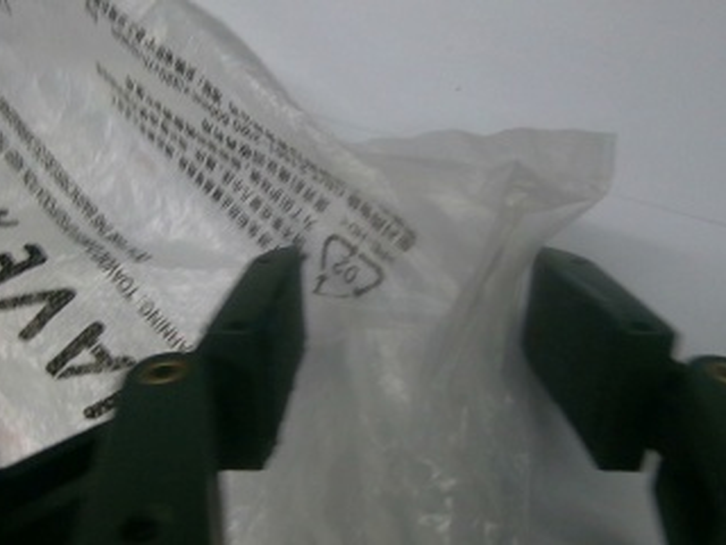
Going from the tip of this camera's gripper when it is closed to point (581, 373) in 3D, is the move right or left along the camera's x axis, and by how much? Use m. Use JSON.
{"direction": "right", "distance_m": 0.023}

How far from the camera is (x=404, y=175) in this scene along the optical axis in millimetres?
120

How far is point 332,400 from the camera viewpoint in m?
0.098

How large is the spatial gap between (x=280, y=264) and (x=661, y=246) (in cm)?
9.1

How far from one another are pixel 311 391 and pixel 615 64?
0.126m

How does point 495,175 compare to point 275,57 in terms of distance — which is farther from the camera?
point 275,57

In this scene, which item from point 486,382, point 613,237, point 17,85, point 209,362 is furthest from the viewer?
point 17,85

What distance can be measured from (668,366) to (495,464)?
3.7 centimetres

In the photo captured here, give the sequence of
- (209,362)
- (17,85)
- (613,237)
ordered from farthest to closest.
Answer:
(17,85) > (613,237) > (209,362)

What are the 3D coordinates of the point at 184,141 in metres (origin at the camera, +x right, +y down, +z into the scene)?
(-0.047, -0.035, 0.132)

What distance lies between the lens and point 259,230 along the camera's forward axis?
11.9cm

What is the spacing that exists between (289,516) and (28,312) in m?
0.072

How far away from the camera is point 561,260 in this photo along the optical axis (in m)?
0.091

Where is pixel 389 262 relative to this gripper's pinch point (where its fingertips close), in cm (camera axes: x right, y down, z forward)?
(-0.6, -0.9, 0.0)

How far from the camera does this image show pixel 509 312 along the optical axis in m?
0.106

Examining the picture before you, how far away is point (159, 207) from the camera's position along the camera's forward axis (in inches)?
4.97

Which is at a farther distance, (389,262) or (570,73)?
(570,73)

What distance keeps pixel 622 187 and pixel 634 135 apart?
0.019 meters

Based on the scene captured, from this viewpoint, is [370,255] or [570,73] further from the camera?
[570,73]

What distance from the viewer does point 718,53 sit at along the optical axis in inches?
5.39

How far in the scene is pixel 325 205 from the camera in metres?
0.119

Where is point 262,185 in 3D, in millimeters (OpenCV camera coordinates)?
(-25, -22, 124)

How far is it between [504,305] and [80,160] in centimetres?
11.7

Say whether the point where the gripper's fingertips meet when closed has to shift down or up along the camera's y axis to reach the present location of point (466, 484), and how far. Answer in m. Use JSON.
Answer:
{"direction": "down", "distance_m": 0.032}

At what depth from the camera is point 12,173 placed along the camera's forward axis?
13.4 cm

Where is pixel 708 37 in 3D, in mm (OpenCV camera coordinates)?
(101, -68, 140)

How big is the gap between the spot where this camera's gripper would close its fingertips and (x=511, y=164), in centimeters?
4.1
